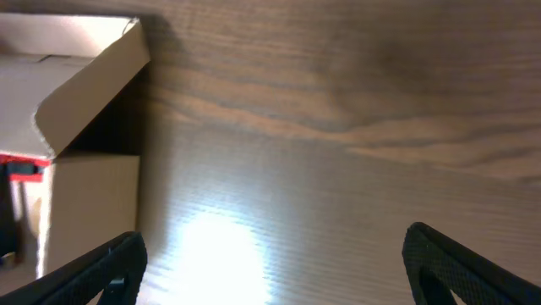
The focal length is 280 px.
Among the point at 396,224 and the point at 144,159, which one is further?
the point at 144,159

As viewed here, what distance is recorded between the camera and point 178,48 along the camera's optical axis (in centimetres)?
26.9

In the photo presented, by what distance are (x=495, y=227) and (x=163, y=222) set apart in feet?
0.999

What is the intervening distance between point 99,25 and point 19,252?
0.260 meters

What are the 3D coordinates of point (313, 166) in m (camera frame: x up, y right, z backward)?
(-0.014, 0.042, -0.254)

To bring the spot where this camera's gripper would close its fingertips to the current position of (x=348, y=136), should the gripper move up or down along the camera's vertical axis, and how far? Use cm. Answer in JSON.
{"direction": "up", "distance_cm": 4.8}

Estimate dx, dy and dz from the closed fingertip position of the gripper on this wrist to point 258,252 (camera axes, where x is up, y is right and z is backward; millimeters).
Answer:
(-62, -9, -169)

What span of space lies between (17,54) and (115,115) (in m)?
0.137

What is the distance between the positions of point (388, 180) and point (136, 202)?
0.247 m

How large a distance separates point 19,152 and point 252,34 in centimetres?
20.4

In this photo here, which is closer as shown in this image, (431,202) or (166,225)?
(431,202)

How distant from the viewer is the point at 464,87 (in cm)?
23.2

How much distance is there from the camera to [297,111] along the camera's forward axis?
0.254m

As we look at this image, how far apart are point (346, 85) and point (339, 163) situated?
0.070 m

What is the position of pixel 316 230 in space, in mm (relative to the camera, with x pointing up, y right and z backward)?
(-73, 45, -255)

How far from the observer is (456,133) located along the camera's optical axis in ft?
0.769

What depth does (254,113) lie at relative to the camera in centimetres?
26.0

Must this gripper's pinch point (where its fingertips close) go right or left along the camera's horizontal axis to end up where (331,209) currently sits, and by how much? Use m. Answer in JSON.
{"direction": "right", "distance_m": 0.059}

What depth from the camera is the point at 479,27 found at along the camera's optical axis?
0.229m

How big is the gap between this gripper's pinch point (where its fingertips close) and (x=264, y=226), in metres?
0.172

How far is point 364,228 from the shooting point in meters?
0.249

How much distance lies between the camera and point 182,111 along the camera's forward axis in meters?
0.271

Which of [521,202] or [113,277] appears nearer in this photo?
[113,277]

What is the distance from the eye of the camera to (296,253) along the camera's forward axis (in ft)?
0.849

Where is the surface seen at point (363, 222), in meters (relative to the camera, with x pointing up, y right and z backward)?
(-0.064, 0.087, -0.249)
